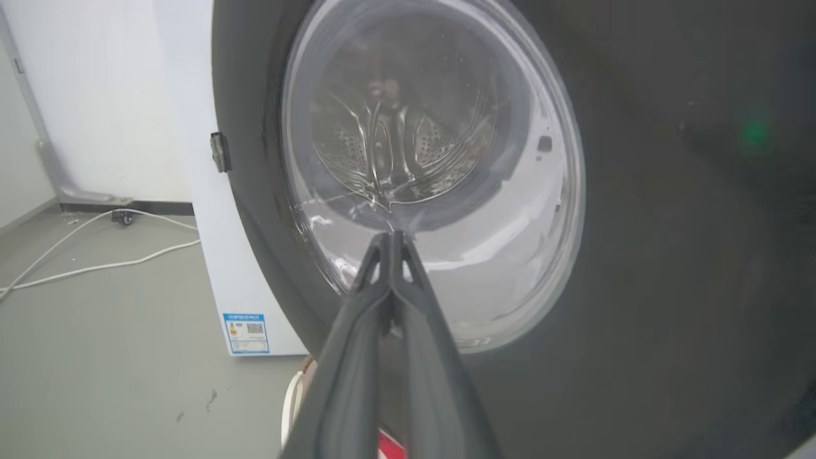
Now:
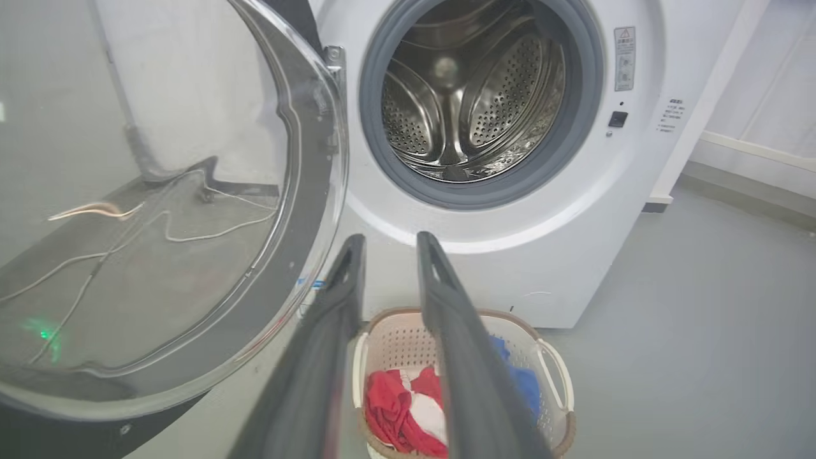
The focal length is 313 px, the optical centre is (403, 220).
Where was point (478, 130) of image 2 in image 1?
[423, 150]
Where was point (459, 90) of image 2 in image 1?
[402, 111]
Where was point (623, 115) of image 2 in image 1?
[549, 139]
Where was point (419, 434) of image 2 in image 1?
out of view
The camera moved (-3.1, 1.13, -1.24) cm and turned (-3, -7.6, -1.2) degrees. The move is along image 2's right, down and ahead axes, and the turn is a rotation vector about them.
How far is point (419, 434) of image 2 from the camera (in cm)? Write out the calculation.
Same point in image 1: out of view, so can't triangulate
Depth by eye ≈ 42.3 cm
